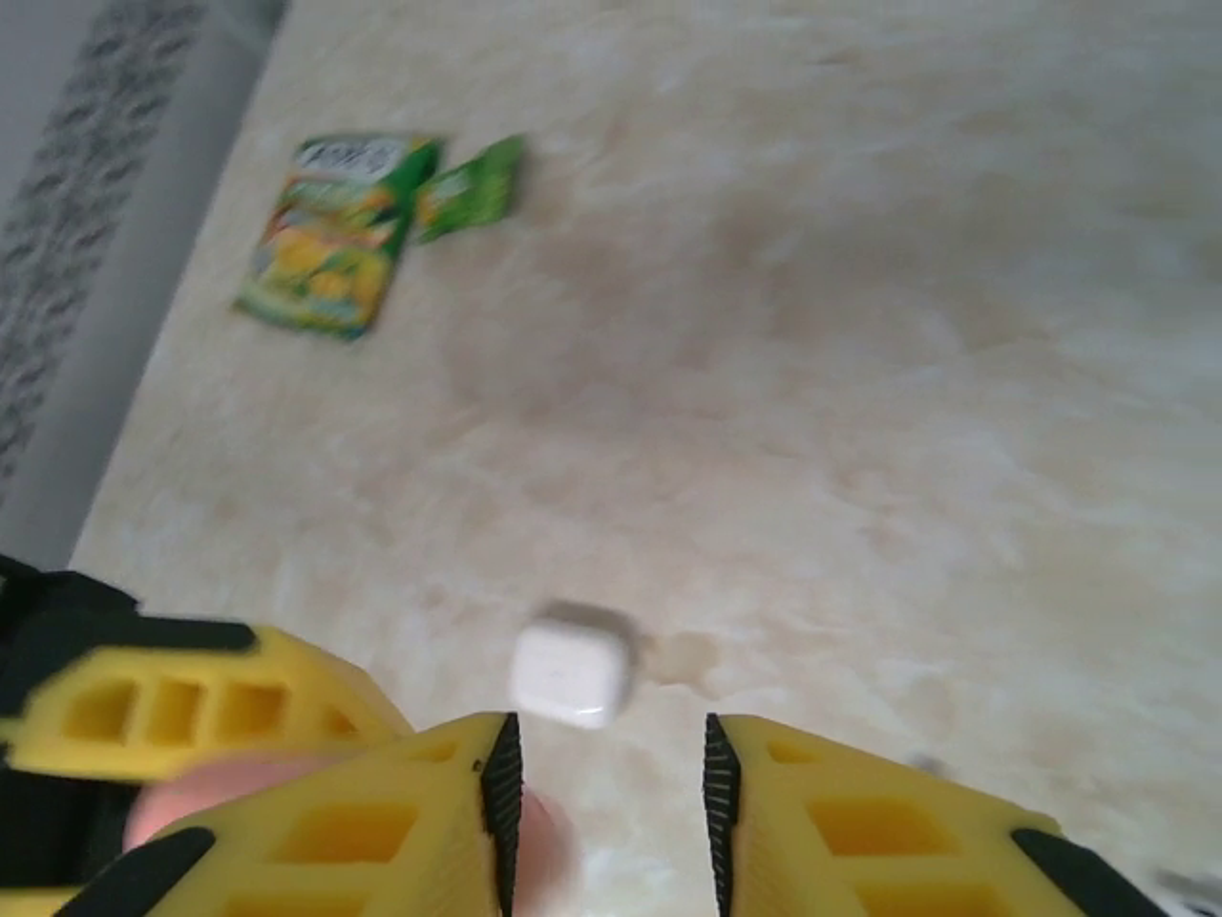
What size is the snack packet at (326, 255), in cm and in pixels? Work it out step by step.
Physical span: about 14.5 cm
Edge pixels: (297, 326), (377, 134)
Span in pixels = sqrt((377 - 297)^2 + (326 - 134)^2) = 208 px
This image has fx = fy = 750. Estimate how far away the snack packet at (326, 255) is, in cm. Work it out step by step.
Distance from the camera = focal length * physical span / span in pixels = 750 * 14.5 / 208 = 52.3 cm
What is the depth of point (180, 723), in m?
0.125
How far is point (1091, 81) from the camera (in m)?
0.322
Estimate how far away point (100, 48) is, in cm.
58.6
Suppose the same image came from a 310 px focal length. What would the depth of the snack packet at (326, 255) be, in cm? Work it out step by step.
Distance from the camera = focal length * physical span / span in pixels = 310 * 14.5 / 208 = 21.6 cm
